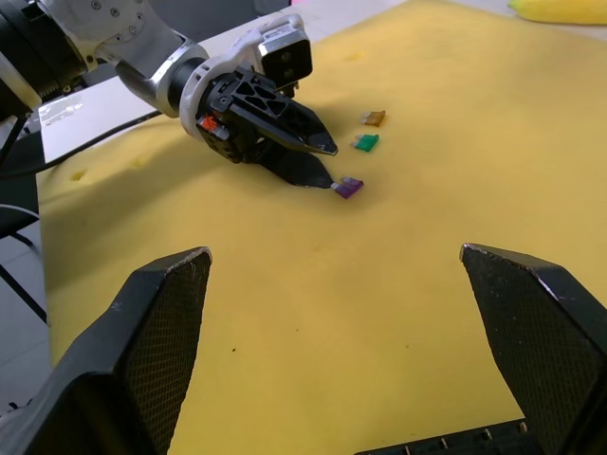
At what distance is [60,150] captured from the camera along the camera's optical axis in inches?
15.77

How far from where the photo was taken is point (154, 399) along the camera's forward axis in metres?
0.065

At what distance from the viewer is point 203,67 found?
0.857 ft

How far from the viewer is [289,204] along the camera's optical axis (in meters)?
0.268

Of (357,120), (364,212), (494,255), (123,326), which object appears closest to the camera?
(123,326)

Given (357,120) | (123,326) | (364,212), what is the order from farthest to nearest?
1. (357,120)
2. (364,212)
3. (123,326)

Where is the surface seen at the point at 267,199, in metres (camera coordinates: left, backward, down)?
(0.027, -0.276, -0.019)

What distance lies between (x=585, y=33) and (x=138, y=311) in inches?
19.24

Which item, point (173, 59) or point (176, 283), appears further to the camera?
point (173, 59)

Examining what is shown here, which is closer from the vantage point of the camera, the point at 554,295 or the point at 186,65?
the point at 554,295

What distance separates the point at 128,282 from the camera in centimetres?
7.2

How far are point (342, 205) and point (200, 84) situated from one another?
131mm

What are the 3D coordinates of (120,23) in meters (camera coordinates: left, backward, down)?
(0.130, -0.258, -0.142)

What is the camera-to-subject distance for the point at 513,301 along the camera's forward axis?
8.0 cm

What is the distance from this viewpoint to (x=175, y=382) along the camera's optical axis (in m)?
0.075

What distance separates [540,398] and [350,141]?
10.12 inches

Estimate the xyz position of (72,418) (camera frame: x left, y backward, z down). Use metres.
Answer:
(0.034, -0.053, 0.028)

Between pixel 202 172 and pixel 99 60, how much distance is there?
0.365 ft

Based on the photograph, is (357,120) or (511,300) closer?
(511,300)

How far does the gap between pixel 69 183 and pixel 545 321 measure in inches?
15.62

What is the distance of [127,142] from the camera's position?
1.252ft

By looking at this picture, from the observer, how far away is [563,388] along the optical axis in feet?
0.212

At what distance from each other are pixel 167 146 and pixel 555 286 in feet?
1.152
